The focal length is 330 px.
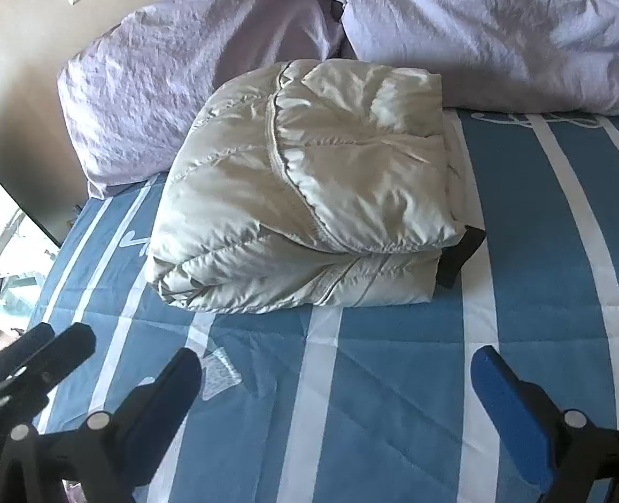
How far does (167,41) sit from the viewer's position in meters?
0.41

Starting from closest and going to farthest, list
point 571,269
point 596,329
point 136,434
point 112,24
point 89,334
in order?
point 136,434 < point 89,334 < point 596,329 < point 571,269 < point 112,24

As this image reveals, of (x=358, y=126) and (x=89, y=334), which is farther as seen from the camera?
(x=358, y=126)

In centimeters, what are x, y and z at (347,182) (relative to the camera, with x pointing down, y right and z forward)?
(-4.7, 2.6, 22.1)

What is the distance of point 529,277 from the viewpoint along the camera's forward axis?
0.24m

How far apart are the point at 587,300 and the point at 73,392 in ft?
1.94

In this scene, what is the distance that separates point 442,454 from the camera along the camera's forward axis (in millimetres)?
187

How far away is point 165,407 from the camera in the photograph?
0.08 meters

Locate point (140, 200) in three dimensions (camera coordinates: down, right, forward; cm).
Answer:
(-9.5, -31.2, 54.6)

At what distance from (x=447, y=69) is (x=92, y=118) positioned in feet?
2.02

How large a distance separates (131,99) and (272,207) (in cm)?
43.7

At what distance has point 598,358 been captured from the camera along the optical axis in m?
0.17

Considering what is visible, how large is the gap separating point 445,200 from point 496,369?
0.479 ft

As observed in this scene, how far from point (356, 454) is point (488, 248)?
213mm

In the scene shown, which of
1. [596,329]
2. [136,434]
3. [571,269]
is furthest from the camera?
[571,269]

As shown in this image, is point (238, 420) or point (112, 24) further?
point (112, 24)

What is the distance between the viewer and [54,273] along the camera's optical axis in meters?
0.54

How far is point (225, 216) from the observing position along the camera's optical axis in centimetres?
23.6

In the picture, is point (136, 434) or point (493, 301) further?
point (493, 301)

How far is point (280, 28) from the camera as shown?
403 millimetres

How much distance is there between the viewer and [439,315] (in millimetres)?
254

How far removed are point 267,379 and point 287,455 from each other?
0.07 metres

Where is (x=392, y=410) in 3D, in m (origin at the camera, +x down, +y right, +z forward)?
(0.119, 0.060, 0.221)
